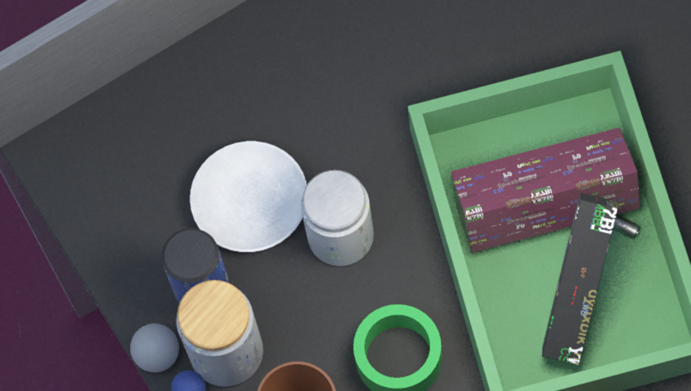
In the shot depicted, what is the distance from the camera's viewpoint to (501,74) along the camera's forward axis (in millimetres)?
2968

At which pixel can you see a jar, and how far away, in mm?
(337, 217), 2780 mm

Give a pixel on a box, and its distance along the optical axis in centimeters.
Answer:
(579, 278), 277.6 centimeters

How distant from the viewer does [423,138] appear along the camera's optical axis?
2864 mm

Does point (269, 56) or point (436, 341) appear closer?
point (436, 341)

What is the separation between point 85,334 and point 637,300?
1.030 metres

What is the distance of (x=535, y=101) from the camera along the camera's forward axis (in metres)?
2.930

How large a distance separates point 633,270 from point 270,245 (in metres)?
0.427

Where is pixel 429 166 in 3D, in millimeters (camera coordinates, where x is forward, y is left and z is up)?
(2852, -97, 34)

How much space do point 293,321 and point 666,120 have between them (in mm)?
509

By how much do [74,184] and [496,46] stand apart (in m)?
0.539

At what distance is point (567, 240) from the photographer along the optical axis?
2.885 m

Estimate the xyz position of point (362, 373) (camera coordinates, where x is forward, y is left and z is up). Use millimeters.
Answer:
(2807, -19, -204)

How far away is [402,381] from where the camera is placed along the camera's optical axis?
279.0 cm

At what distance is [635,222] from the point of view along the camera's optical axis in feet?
9.476

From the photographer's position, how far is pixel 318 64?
298.8cm

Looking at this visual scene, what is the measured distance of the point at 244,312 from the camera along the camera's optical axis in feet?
8.939
